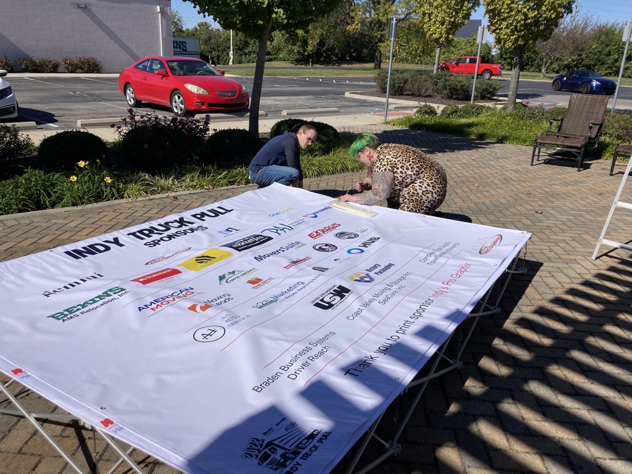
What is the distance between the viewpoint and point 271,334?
9.18 ft

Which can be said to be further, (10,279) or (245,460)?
(10,279)

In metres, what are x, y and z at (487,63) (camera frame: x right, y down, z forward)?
(14.39, -14.49, 42.00)

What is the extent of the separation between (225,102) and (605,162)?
387 inches

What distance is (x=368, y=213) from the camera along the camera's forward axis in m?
4.78

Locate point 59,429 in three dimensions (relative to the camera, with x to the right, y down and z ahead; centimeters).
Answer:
(-149, 111, 291)

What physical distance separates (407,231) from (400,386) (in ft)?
7.30

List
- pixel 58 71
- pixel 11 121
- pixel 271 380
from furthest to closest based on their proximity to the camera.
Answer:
pixel 58 71 > pixel 11 121 > pixel 271 380

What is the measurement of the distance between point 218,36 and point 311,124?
53.2 metres

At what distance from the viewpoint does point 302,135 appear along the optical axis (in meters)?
5.95

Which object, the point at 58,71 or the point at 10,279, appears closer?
the point at 10,279

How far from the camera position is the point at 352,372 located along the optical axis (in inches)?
98.3

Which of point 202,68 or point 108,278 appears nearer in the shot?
point 108,278

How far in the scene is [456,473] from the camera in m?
2.66

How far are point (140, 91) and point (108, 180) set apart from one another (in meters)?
9.66

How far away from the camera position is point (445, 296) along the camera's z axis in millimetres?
3318

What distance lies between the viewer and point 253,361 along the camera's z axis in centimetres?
254

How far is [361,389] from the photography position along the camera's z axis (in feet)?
7.77

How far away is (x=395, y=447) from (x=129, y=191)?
582cm

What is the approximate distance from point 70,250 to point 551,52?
51.9 meters

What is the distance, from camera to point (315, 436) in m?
2.07

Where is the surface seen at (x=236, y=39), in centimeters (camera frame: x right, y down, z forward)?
(-851, -2107, 5344)

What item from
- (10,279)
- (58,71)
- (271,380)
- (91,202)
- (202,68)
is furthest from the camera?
(58,71)
